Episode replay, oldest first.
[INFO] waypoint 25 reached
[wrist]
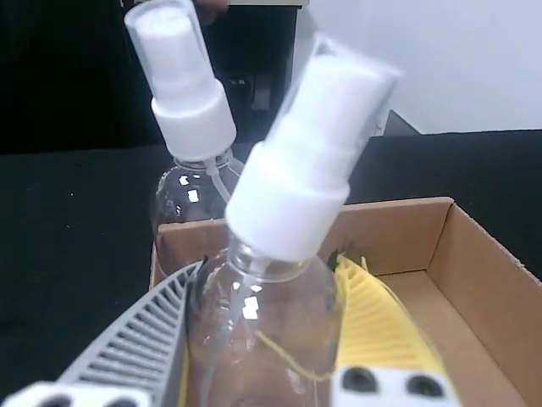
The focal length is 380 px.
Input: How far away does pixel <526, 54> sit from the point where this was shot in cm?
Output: approx. 80.2 centimeters
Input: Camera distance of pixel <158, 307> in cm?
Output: approx. 10.1 centimeters
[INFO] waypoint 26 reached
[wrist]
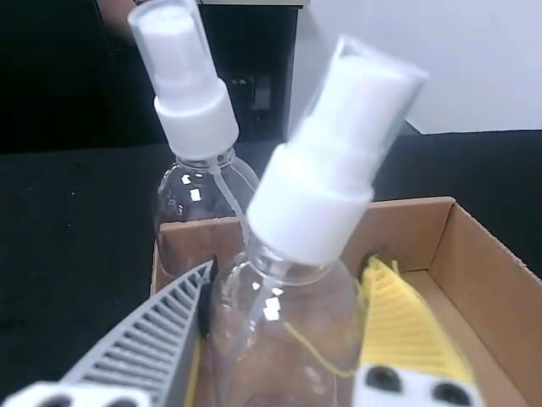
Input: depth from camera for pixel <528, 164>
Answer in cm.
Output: approx. 37.2 centimeters
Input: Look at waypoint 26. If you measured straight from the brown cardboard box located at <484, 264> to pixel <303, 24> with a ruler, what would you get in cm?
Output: approx. 153.4 centimeters
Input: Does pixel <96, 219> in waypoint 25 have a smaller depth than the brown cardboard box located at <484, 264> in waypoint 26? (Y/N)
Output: N
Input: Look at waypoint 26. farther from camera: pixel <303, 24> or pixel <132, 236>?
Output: pixel <303, 24>
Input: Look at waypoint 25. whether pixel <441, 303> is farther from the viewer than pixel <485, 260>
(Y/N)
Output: Y
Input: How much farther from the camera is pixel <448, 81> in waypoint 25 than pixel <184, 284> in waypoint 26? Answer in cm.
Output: 94.3 centimeters
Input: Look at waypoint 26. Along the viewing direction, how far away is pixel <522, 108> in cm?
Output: approx. 82.6 centimeters
